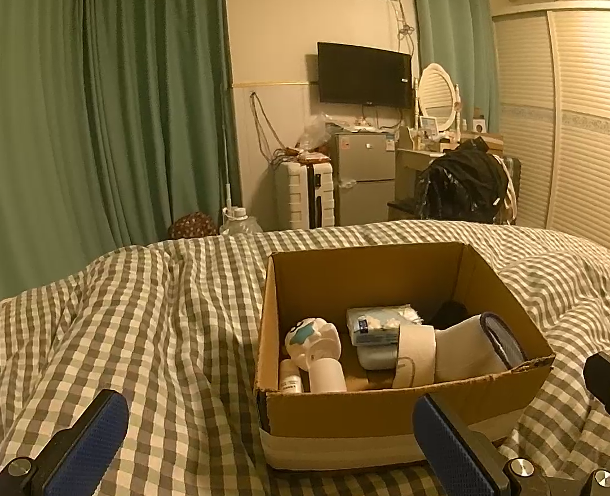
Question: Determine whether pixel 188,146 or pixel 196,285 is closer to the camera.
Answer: Pixel 196,285

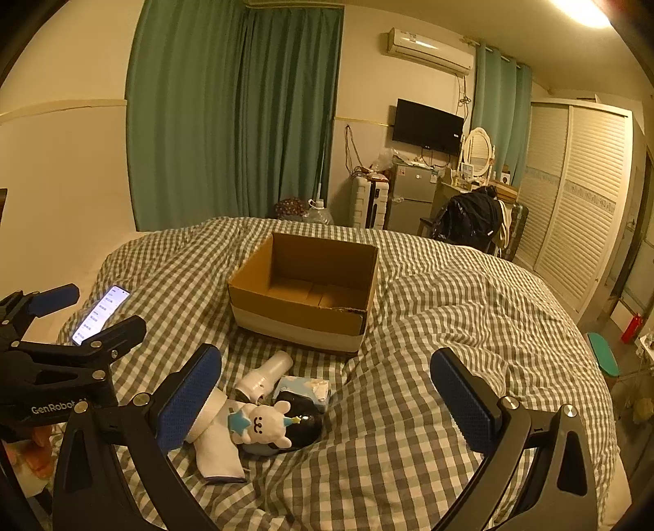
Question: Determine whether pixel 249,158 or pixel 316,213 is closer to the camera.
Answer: Pixel 316,213

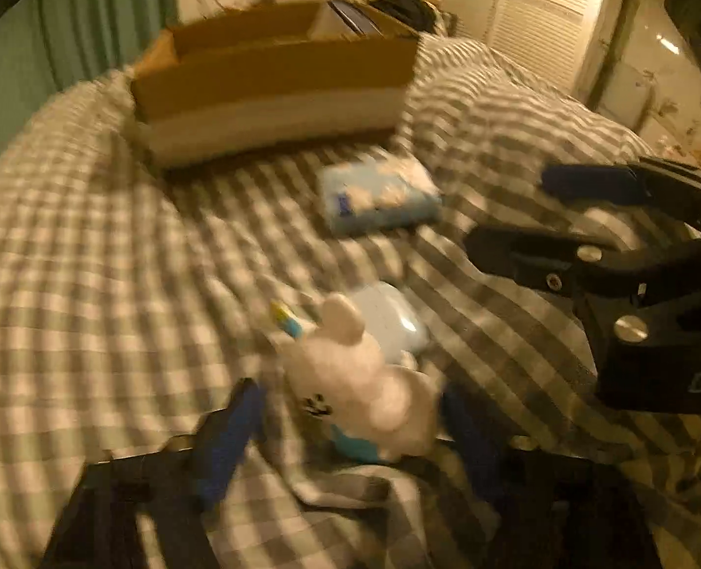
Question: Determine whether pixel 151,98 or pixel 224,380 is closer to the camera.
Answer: Pixel 224,380

